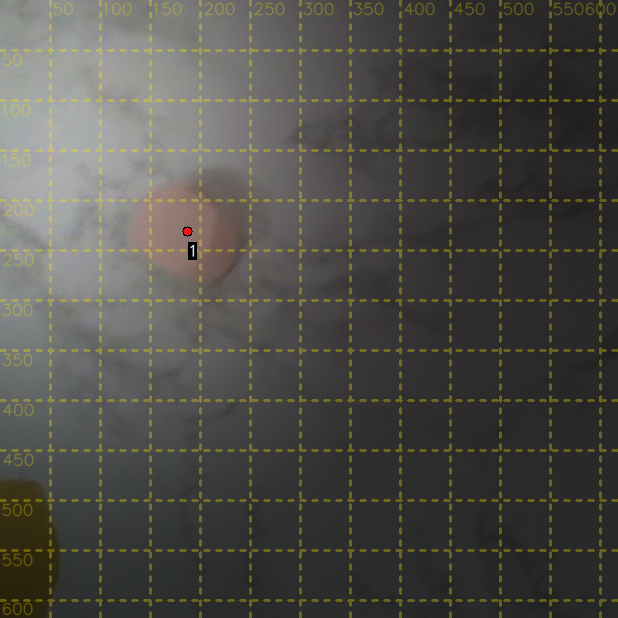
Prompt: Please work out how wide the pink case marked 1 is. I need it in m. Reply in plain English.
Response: A grasp on the pink case marked 1 requires a jaw opening of about 0.040 m.

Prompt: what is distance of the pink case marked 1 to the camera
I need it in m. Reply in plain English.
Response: Along the camera's viewing axis, the pink case marked 1 is 0.386 m out.

